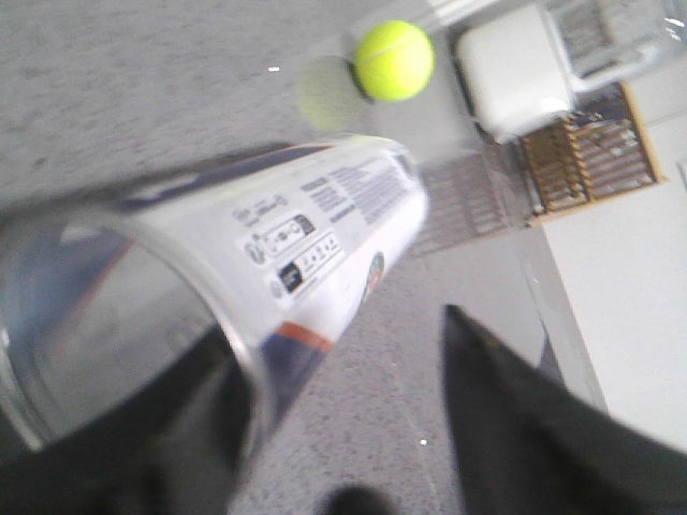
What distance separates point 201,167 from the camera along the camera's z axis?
23.2 cm

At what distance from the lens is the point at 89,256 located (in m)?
0.156

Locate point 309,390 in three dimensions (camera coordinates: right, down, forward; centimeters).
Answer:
(-1.7, 7.5, 25.2)

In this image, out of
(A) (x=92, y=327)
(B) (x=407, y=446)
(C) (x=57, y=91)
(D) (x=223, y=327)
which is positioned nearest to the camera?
(D) (x=223, y=327)

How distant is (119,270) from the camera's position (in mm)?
161

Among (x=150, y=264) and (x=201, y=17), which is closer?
(x=150, y=264)

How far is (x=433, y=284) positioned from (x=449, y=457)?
14.2 cm

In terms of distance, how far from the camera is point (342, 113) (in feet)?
1.306

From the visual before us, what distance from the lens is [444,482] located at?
354 mm

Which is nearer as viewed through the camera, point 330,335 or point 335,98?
point 330,335

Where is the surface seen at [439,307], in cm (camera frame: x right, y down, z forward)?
(8.3, 6.4, 45.9)

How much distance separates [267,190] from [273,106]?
0.158 metres

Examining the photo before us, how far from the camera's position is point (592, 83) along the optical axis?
0.966m

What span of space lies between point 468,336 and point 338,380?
182 mm

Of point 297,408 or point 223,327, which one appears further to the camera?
point 297,408

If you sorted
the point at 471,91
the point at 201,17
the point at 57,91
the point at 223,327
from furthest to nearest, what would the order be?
the point at 471,91, the point at 201,17, the point at 57,91, the point at 223,327

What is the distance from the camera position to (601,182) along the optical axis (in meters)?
1.212

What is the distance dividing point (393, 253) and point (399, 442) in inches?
5.93

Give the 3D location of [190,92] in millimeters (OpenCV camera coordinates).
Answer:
(-70, -64, 242)

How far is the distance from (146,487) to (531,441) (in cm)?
5.4

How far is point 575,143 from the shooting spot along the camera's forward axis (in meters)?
1.246

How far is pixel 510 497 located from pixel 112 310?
0.123m

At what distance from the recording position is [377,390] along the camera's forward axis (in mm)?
311
